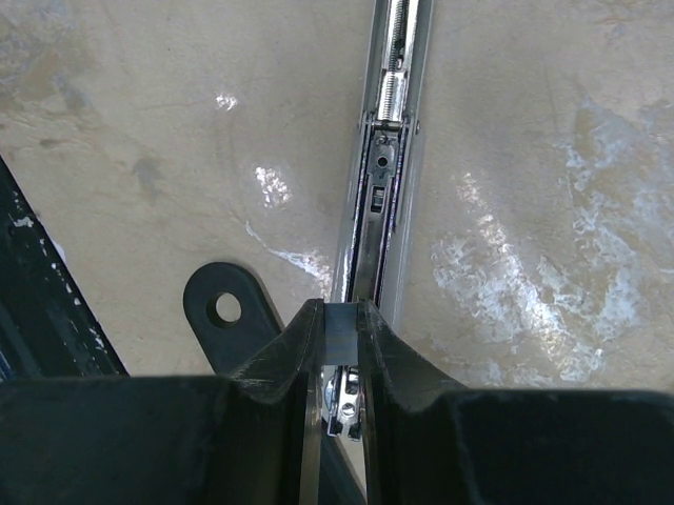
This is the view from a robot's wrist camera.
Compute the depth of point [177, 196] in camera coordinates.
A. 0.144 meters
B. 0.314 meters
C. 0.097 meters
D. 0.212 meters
D
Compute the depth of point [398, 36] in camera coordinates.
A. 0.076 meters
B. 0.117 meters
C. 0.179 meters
C
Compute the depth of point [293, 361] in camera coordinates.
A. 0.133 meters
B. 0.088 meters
B
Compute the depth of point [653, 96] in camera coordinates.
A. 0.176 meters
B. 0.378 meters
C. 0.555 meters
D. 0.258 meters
A
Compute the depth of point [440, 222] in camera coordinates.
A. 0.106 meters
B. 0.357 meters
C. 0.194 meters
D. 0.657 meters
C
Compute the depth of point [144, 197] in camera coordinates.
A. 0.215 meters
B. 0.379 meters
A
